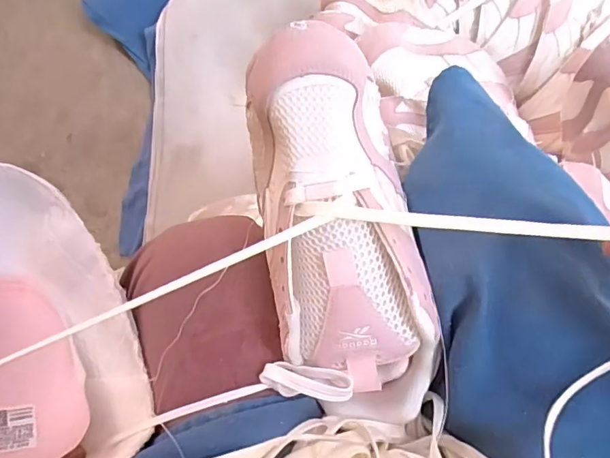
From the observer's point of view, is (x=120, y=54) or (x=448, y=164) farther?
(x=120, y=54)

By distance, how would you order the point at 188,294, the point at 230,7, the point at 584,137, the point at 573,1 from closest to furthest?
the point at 188,294, the point at 584,137, the point at 573,1, the point at 230,7

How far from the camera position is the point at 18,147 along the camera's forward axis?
29.48 inches

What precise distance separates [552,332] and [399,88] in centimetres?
33.7

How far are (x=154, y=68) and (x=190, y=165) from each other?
0.15m

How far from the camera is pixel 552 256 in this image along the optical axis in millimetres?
271

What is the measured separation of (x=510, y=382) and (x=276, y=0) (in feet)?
2.09

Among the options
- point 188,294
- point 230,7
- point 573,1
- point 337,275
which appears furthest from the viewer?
point 230,7

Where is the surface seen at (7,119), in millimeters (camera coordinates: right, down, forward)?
(-455, -167, 764)

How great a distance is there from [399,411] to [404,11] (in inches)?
17.72

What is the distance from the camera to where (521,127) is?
0.53 meters

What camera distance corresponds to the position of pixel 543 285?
0.888ft

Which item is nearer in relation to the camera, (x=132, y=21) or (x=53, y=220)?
(x=53, y=220)

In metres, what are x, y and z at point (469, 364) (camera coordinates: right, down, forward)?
(0.093, 0.077, 0.283)

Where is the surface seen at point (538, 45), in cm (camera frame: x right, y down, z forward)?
(25.9, -20.3, 55.3)

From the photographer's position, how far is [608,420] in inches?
10.17

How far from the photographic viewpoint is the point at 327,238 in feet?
0.84

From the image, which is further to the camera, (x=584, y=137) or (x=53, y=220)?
(x=584, y=137)

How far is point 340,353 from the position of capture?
0.875 ft

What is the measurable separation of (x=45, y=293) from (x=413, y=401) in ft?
0.78

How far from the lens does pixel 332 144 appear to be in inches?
10.02

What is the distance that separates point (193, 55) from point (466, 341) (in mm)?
593

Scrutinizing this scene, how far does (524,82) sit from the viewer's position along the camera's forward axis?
22.14 inches
